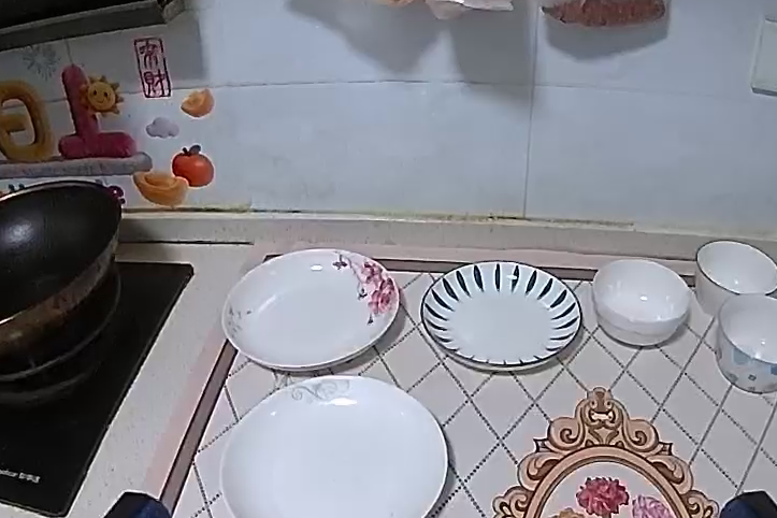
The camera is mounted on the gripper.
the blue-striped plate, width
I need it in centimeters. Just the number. 18.0
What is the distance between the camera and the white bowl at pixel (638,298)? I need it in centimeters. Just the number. 73.0
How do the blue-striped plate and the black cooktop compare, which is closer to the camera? black cooktop
